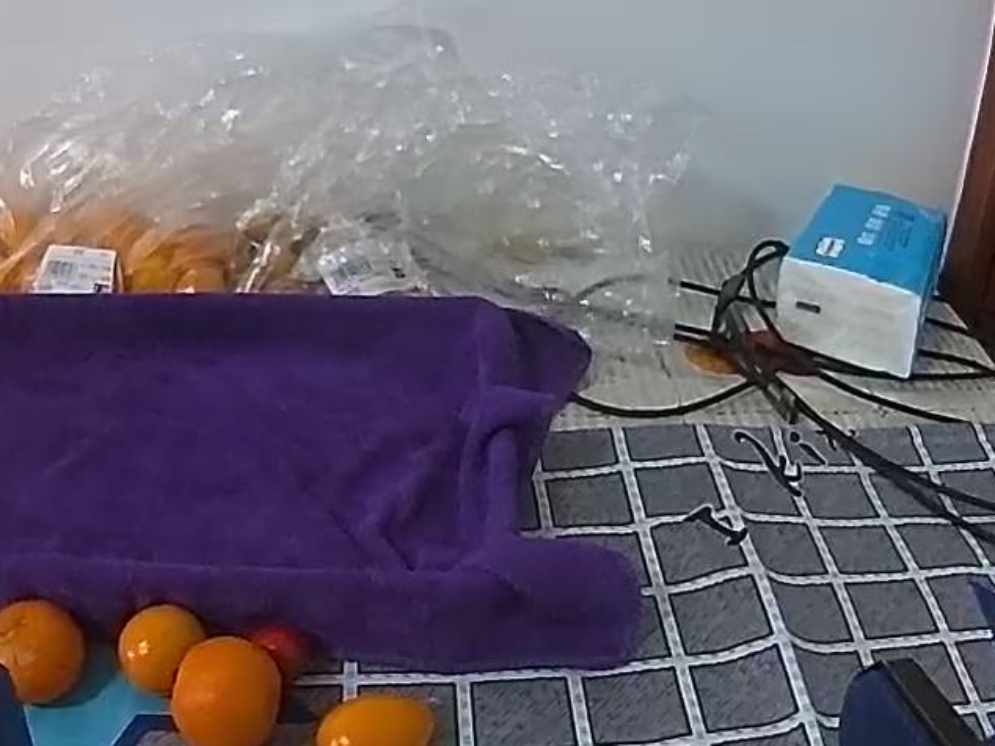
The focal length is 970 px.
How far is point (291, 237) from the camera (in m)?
0.562
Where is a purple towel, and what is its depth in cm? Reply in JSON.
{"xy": [302, 459], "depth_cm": 45.7}
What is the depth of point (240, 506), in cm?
42.9
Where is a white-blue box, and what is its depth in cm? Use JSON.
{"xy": [860, 269], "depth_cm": 51.5}
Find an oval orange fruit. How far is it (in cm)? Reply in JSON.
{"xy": [223, 701], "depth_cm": 31.2}
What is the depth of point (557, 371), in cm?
51.5
